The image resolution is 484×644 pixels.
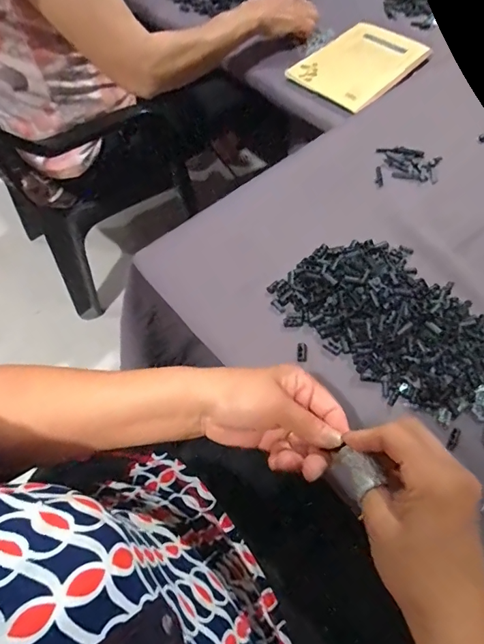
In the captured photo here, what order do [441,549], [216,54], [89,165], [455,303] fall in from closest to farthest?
1. [441,549]
2. [455,303]
3. [216,54]
4. [89,165]

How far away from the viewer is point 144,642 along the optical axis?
22.2 cm

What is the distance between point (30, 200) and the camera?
0.825 meters

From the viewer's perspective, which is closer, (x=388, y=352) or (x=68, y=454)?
(x=68, y=454)

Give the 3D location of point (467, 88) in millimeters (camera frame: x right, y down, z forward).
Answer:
(352, -364, 666)

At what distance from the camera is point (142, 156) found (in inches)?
32.58

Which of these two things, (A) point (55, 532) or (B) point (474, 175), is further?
(B) point (474, 175)

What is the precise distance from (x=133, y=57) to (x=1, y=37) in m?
0.192

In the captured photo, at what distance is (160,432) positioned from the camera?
0.344m

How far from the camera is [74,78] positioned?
2.288 ft

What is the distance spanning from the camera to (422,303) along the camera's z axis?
44.2 cm

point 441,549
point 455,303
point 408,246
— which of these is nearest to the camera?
point 441,549

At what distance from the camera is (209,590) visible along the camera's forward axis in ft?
1.089

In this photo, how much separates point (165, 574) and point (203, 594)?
0.136 feet

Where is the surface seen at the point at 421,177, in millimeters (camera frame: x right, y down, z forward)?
(238, -192, 567)

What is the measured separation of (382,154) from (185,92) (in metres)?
0.389

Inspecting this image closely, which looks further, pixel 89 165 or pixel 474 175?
pixel 89 165

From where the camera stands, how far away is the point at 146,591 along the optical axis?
9.73 inches

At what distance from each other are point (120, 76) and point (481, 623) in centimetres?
70.5

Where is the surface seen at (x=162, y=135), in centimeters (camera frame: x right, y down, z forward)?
(-15.1, -35.4, 81.3)

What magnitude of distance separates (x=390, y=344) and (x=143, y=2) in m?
0.876

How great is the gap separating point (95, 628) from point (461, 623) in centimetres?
18.7

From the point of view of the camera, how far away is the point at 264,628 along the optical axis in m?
0.390
